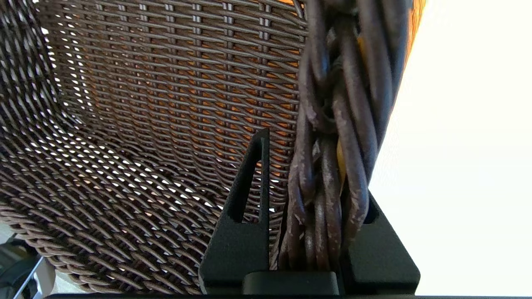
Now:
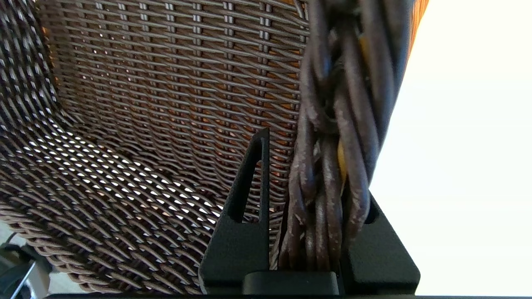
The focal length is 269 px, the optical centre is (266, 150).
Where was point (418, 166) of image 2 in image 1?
[415, 150]
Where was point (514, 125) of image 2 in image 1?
[499, 109]
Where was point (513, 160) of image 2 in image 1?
[499, 141]
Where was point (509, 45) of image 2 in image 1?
[491, 38]
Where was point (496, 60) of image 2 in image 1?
[480, 51]
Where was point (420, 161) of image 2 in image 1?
[417, 145]
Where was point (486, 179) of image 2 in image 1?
[477, 159]
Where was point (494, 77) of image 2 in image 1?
[480, 66]
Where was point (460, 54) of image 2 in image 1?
[449, 46]
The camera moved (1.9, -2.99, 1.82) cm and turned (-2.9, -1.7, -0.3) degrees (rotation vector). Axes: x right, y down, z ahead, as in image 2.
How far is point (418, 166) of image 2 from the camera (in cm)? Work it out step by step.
In image 1: (415, 150)
Lens distortion: small
Corrected for the turn = (415, 150) rotated by (2.9, 1.7, 0.3) degrees = (426, 137)
Shift in y = 137 - 166 = -29 px
Pixels from centre = 137 - 150 = -13 px
Depth = (focal length × move down - pixels from centre × move ahead) / shift = (269 × (-2.99) - (-13) × 1.82) / (-29) = (-804.31 - (-23.66)) / (-29) = -780.65 / (-29) = 26.9 cm
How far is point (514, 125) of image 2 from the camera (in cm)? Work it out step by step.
In image 1: (499, 109)
Lens distortion: small
Corrected for the turn = (499, 109) rotated by (2.9, 1.7, 0.3) degrees = (516, 95)
Shift in y = 95 - 125 = -30 px
Pixels from centre = 95 - 150 = -55 px
Depth = (focal length × move down - pixels from centre × move ahead) / shift = (269 × (-2.99) - (-55) × 1.82) / (-30) = (-804.31 - (-100.1)) / (-30) = -704.21 / (-30) = 23.5 cm
